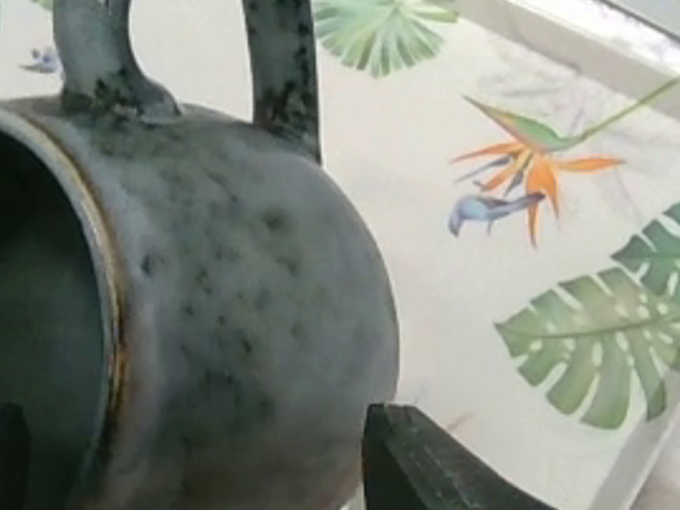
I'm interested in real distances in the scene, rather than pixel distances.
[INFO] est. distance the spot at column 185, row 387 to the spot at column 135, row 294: 0.016 meters
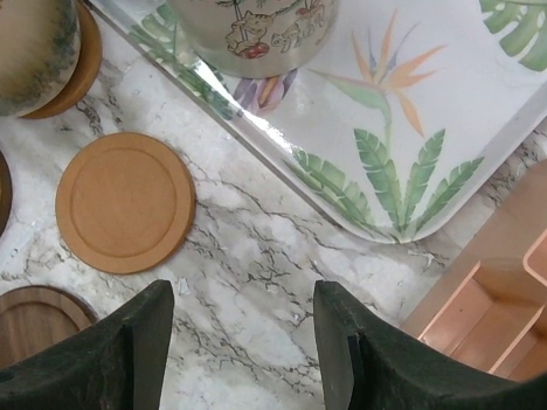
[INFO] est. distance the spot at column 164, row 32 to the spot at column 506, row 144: 0.222 meters
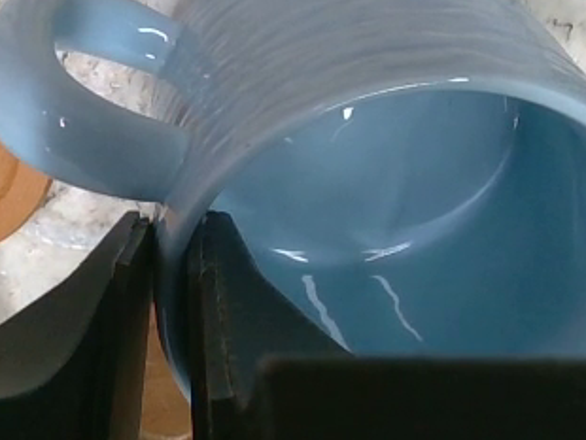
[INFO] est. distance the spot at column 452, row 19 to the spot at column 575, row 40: 0.095 meters
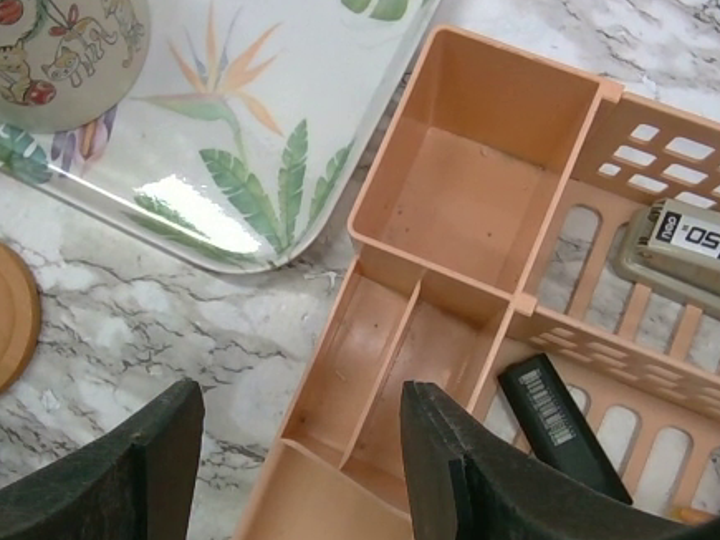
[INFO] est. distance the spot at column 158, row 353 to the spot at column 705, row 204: 0.257 meters
